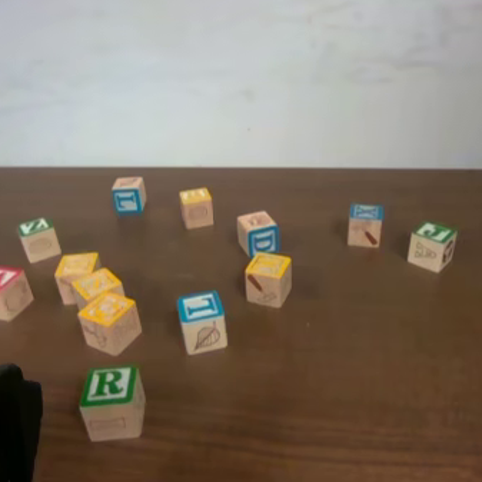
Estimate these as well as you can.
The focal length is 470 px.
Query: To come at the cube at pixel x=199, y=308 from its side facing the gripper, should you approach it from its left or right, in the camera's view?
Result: Right
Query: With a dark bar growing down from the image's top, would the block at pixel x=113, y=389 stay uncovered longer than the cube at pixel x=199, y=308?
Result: Yes
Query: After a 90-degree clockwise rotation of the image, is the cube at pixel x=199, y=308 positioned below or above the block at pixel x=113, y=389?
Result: Below
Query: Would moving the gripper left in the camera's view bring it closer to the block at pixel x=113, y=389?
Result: Yes
